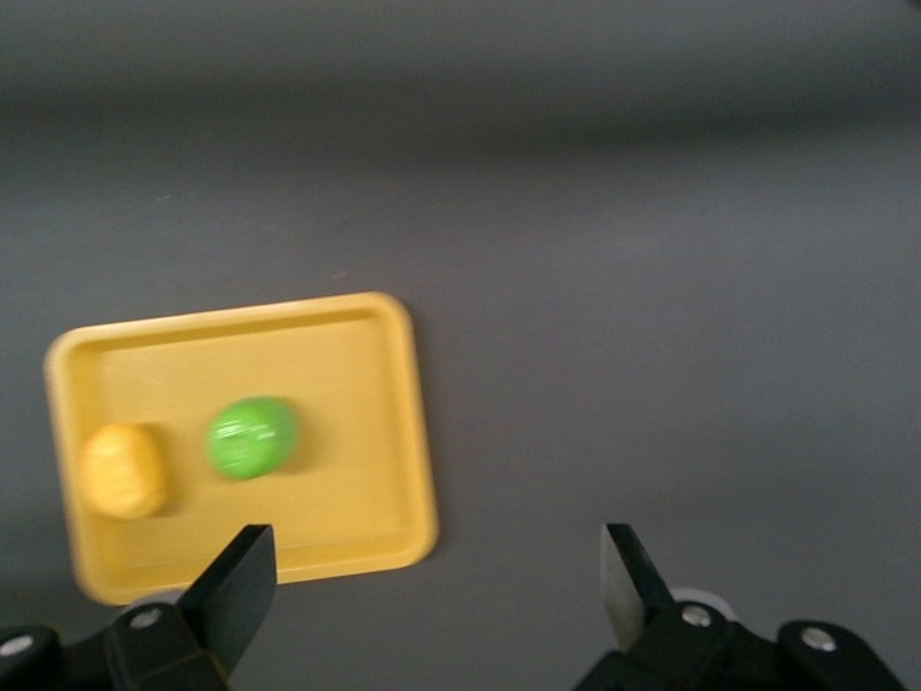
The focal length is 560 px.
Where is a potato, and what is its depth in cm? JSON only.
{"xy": [121, 468], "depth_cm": 48.6}
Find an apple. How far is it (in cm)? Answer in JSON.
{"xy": [251, 436], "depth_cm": 49.3}
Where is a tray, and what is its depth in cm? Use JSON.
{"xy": [419, 434], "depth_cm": 54.1}
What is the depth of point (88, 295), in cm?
52.8
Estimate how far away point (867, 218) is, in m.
0.57
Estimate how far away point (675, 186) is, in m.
0.56
